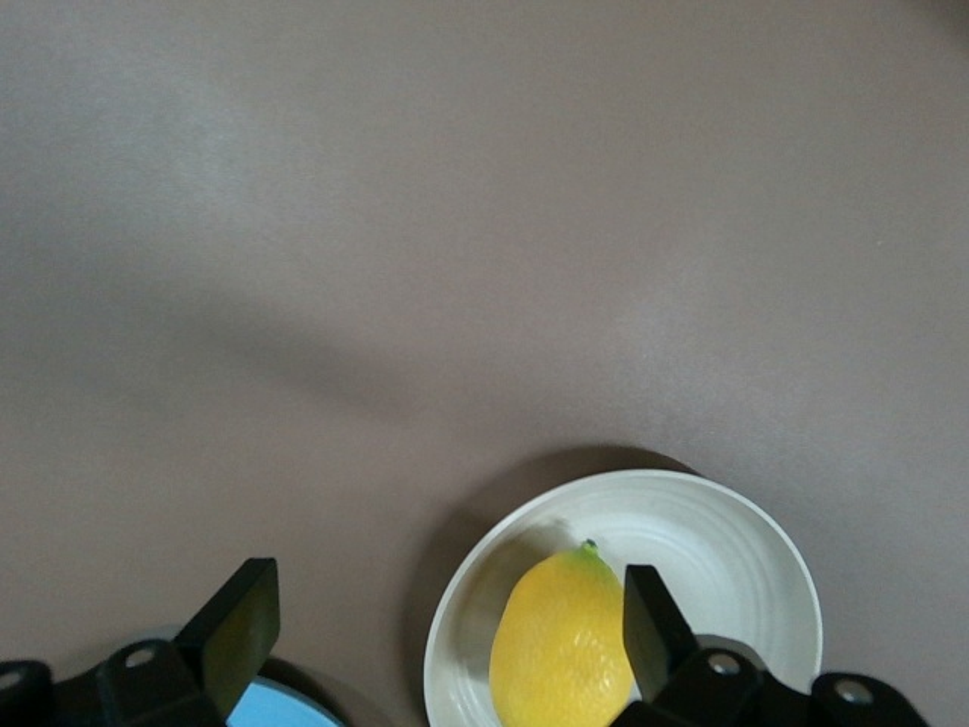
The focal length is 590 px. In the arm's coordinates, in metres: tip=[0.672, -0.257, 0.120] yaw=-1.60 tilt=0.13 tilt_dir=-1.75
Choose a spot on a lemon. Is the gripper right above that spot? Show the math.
Lemon: pixel (560, 673)
Where the gripper would land: (436, 472)
Error right in the image ≈ 0.045 m
Error up in the image ≈ -0.067 m
Image right, in the arm's axes = (cos(yaw), sin(yaw)) = (cos(-1.60), sin(-1.60)) = (-0.029, -1.000)
Image up, in the arm's axes = (-sin(yaw), cos(yaw)) = (1.000, -0.029)
Move = error right · image right + error up · image up = 0.045 · (-0.029, -1.000) + (-0.067) · (1.000, -0.029) = (-0.068, -0.043) m
New position = tip + move = (0.672, -0.257) + (-0.068, -0.043) = (0.604, -0.300) m
Distance to move = √((-0.068)² + (-0.043)²) = 0.080 m
Lined up (within 0.02 m)? 0.080 ≥ 0.02, so no
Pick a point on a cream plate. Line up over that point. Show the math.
Cream plate: pixel (735, 574)
Where the gripper would land: (436, 472)
Error right in the image ≈ 0.149 m
Error up in the image ≈ -0.058 m
Image right, in the arm's axes = (cos(yaw), sin(yaw)) = (cos(-1.60), sin(-1.60)) = (-0.029, -1.000)
Image up, in the arm's axes = (-sin(yaw), cos(yaw)) = (1.000, -0.029)
Move = error right · image right + error up · image up = 0.149 · (-0.029, -1.000) + (-0.058) · (1.000, -0.029) = (-0.062, -0.147) m
New position = tip + move = (0.672, -0.257) + (-0.062, -0.147) = (0.610, -0.404) m
Distance to move = √((-0.062)² + (-0.147)²) = 0.160 m
Lined up before moving (within 0.02 m)? 0.160 ≥ 0.02, so no
